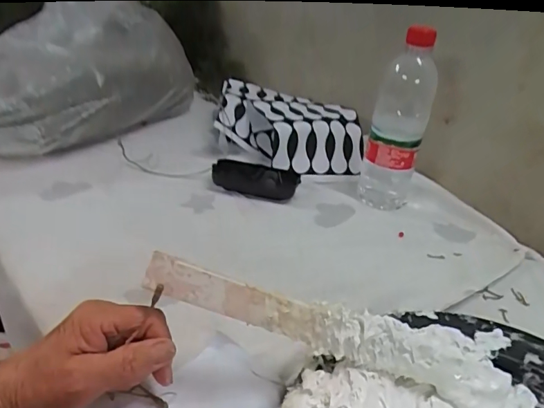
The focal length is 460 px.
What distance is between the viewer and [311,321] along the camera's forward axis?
1.012 ft

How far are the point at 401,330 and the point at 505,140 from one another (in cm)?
39.1

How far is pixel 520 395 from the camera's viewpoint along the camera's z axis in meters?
0.338

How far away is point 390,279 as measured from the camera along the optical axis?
0.483 meters

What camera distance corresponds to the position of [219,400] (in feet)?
1.097

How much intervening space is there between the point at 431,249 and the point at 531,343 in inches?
6.88

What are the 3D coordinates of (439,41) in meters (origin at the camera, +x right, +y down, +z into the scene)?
(0.191, -0.186, 0.528)

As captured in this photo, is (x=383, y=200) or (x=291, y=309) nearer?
(x=291, y=309)

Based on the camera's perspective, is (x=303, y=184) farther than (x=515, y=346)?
Yes

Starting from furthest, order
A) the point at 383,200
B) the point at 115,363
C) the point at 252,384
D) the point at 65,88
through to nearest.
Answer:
the point at 383,200
the point at 65,88
the point at 252,384
the point at 115,363

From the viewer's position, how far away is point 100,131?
2.013 feet

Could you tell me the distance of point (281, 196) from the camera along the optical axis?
585 millimetres

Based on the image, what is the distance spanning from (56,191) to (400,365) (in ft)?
1.429

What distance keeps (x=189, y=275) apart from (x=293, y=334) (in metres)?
0.080

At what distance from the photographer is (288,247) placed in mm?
515

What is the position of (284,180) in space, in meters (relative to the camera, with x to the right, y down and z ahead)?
(0.017, -0.031, 0.602)

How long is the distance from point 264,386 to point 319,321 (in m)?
0.076

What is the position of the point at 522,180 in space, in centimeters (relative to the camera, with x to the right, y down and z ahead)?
(31.9, -3.0, 59.1)

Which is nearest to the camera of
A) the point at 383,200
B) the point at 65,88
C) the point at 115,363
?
the point at 115,363

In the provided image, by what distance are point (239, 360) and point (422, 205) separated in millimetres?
357

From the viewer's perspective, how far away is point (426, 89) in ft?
1.808

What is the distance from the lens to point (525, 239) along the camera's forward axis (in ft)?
1.945

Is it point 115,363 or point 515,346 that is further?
point 515,346
